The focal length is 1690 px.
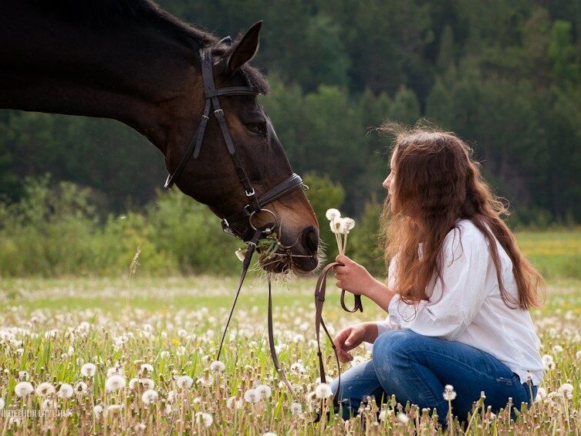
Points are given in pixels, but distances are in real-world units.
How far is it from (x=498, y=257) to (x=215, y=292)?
1110 inches

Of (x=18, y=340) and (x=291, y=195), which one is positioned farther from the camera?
(x=18, y=340)

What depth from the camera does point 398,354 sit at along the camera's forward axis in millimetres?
8106

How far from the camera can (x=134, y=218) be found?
191 ft

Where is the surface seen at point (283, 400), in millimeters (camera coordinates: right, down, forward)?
(-37, 965, 8922)

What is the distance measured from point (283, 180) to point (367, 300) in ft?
95.2

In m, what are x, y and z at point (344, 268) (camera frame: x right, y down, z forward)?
(0.27, 0.26, 8.50)

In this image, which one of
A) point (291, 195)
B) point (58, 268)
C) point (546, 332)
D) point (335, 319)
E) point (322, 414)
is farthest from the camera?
point (58, 268)

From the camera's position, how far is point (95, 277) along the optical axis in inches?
1939

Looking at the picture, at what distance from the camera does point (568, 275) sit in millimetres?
59495

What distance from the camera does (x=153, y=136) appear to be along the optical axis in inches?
381

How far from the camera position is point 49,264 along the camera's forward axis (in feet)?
166

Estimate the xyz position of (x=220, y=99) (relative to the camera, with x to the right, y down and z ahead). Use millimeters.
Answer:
(-390, -661, 9409)

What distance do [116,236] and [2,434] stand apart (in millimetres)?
49569

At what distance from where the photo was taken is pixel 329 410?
8.34 m

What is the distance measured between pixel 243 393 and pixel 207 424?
200 centimetres

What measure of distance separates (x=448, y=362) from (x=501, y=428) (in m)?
0.59

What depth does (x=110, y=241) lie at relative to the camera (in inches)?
2141

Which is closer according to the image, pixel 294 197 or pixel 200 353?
pixel 294 197

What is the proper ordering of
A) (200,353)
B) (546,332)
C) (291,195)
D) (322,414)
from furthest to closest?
(546,332) > (200,353) > (291,195) > (322,414)

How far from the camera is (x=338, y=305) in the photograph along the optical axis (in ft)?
98.1

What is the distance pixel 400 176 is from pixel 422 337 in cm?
97

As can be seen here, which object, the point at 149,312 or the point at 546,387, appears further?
the point at 149,312
